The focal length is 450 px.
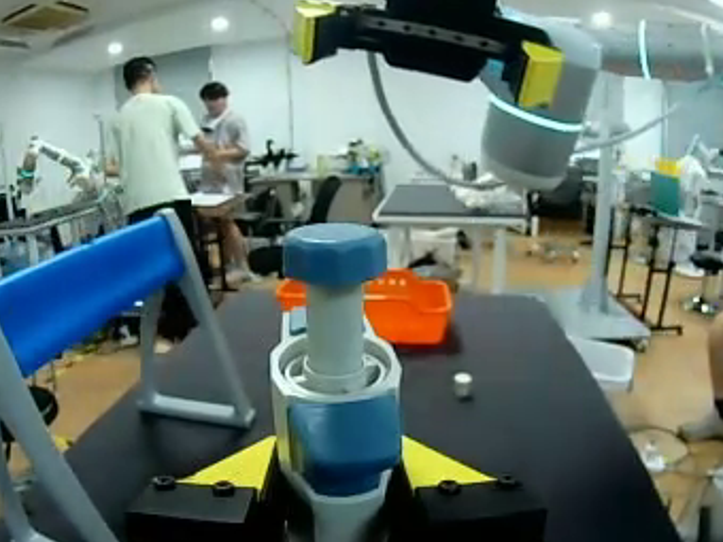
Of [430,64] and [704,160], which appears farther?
[704,160]

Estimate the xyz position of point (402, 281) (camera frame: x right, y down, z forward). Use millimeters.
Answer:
(80, 21, 867)

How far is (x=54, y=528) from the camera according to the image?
1.058 feet

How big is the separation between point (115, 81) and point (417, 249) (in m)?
5.423

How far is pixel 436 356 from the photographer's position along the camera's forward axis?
715 mm

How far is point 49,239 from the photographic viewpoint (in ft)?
14.860

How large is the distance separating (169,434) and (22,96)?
18.344ft

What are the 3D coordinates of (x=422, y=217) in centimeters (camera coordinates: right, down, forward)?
(27.6, -24.0, 203.4)

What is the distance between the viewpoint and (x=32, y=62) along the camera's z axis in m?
3.846

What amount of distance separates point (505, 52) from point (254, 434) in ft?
1.588

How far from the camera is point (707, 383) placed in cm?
182.2

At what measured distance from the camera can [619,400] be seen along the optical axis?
160.2cm

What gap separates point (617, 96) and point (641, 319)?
149.75 inches

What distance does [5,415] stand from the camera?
8.38 inches

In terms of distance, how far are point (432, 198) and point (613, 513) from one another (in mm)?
2272

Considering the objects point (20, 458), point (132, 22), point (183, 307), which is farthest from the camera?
point (132, 22)

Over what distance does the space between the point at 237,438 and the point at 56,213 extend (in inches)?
127.38

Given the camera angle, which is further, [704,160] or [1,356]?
[704,160]

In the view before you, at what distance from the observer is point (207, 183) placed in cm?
305.4

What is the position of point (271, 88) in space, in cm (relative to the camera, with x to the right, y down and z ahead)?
(-113.6, -235.7, 539.6)

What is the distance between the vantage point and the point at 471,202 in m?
2.159

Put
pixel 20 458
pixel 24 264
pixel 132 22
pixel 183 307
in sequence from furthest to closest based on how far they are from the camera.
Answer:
1. pixel 132 22
2. pixel 24 264
3. pixel 183 307
4. pixel 20 458

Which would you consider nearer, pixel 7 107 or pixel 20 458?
pixel 20 458
